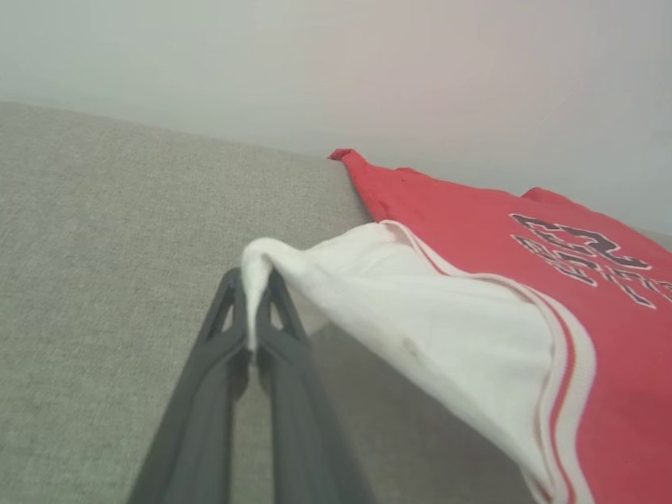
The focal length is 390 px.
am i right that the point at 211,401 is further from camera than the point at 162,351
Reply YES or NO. NO
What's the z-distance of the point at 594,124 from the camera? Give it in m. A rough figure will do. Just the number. 0.59
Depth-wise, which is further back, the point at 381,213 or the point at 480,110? point at 480,110
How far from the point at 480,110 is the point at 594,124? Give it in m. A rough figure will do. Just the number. 0.17
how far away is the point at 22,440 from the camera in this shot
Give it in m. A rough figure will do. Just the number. 0.13
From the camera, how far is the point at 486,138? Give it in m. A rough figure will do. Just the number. 0.58
